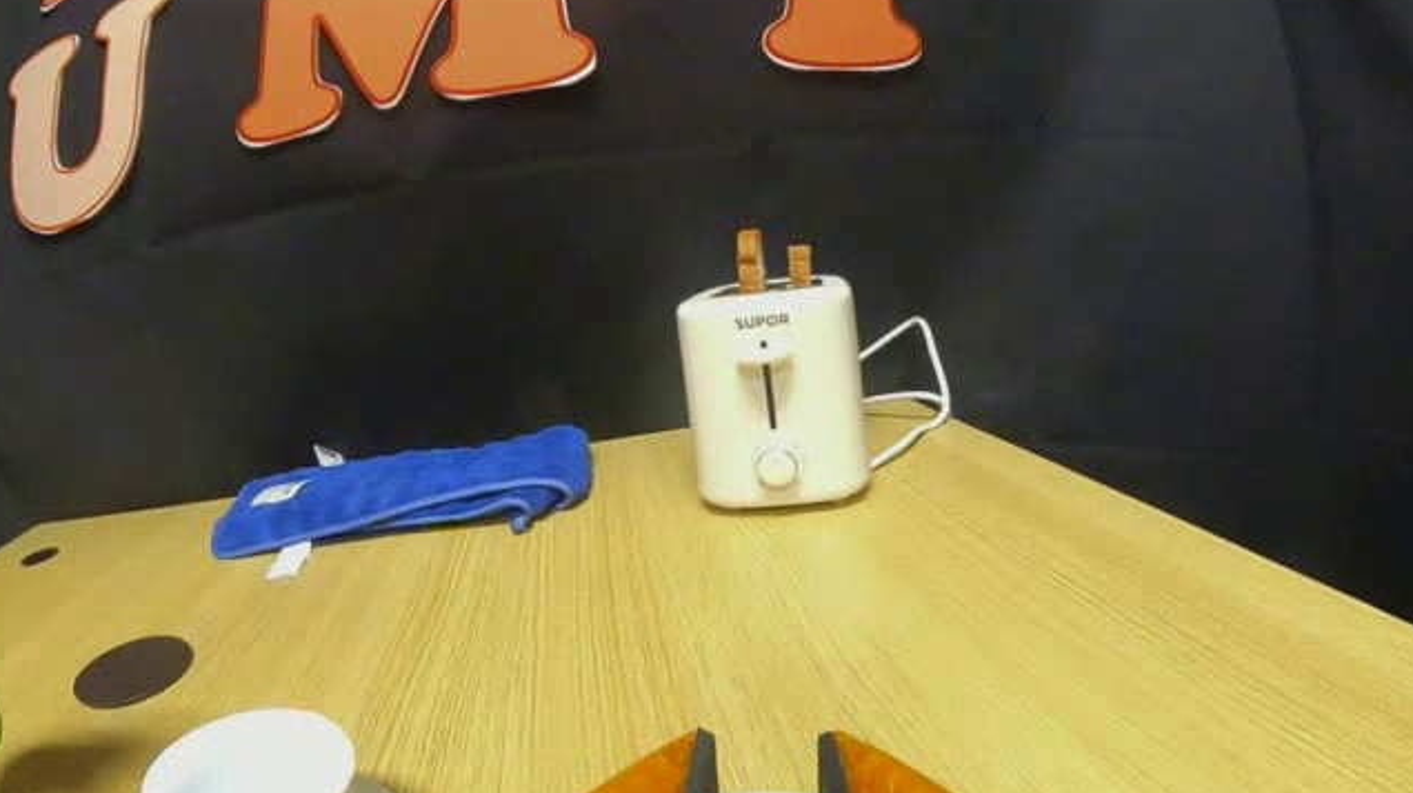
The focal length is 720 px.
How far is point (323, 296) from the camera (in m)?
0.629
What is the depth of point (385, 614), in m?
0.392
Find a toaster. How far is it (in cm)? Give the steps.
Position in the image: (772, 396)
Edge pixels: (684, 380), (860, 358)
Size in the image = √((860 - 684)² + (380 - 358)²) = 177 px
Real size ≈ 12.6 cm
Distance from the camera = focal length × real size / size in the image = 720 × 12.6 / 177 = 51.3 cm
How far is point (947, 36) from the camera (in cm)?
65.0
